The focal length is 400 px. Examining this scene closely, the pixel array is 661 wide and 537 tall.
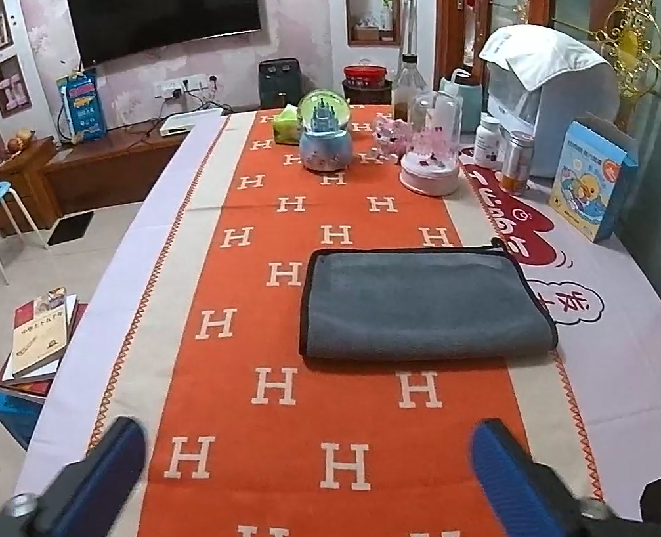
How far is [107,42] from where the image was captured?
1827 millimetres

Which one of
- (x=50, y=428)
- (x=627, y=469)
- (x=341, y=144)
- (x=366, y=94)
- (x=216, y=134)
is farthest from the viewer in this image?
(x=366, y=94)

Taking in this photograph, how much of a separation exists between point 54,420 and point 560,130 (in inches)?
36.33

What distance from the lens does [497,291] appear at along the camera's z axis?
0.484 m

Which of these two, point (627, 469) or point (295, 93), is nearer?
point (627, 469)

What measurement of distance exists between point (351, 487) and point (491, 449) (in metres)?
0.269

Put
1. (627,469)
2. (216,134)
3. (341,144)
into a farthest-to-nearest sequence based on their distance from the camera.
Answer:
1. (216,134)
2. (341,144)
3. (627,469)

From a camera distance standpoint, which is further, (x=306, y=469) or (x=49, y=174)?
(x=49, y=174)

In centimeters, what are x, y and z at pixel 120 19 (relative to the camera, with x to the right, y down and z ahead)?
(-114.4, -145.7, 174.7)

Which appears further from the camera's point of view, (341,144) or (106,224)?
(106,224)

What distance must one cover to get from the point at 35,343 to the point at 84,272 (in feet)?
4.018

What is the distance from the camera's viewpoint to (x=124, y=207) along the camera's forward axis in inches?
84.53

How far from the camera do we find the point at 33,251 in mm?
1910

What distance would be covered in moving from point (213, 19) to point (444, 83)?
5.333ft

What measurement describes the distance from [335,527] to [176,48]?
7.975ft

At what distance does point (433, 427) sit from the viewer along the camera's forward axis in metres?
0.364

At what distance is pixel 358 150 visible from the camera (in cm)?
83.0

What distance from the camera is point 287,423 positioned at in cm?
37.3

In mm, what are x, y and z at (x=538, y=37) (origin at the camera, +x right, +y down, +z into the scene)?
(403, -454, 610)

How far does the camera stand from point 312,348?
0.412 metres

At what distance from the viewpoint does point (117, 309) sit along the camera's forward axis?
49.5 cm

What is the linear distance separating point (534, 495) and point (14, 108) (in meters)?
3.043

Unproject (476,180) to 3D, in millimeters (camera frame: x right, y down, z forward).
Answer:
(282, -174, 737)
